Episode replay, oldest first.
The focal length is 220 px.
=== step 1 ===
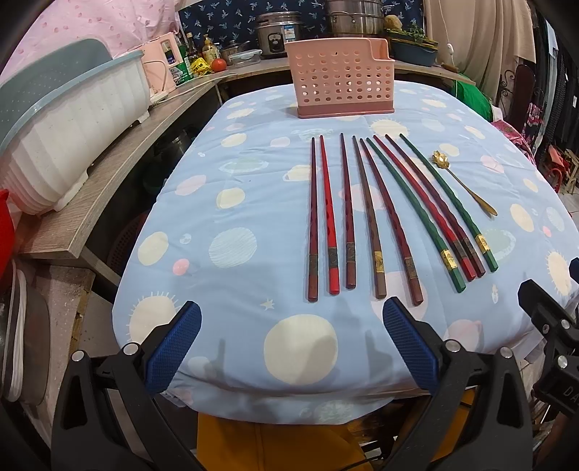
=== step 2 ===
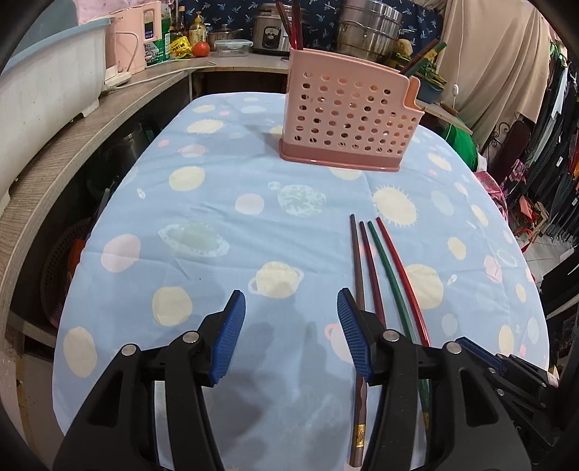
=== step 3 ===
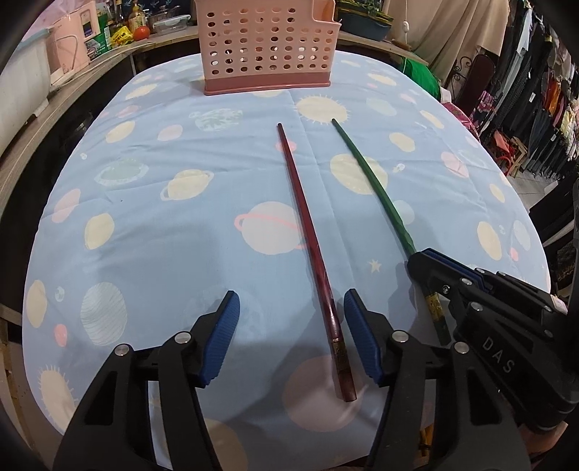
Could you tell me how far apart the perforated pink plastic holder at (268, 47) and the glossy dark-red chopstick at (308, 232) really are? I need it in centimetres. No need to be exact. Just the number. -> 24
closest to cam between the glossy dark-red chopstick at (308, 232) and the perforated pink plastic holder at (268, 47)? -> glossy dark-red chopstick
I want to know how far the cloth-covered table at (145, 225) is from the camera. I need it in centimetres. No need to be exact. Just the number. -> 14
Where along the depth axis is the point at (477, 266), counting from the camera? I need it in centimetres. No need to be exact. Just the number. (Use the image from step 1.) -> 14
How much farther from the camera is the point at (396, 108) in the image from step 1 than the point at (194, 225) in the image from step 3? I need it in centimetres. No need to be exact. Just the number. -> 20
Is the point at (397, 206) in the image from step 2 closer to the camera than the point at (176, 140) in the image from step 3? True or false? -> false
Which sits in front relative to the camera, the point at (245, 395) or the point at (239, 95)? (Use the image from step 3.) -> point at (245, 395)
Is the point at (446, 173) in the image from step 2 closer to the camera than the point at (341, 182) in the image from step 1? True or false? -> false
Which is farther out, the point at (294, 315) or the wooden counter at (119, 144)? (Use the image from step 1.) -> wooden counter at (119, 144)
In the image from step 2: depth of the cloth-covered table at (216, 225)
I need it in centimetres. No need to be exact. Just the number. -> 20
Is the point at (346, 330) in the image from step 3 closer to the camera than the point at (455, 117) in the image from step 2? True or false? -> true
